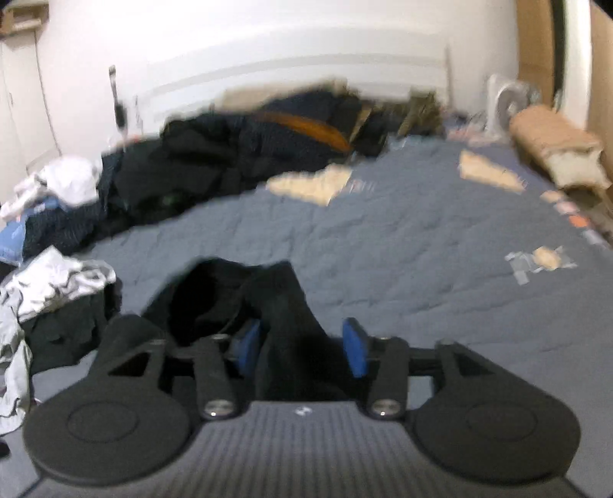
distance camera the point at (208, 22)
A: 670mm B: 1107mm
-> B: 1107mm
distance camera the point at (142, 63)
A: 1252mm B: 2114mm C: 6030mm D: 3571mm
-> A: 1252mm
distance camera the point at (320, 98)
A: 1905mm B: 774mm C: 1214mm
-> B: 774mm
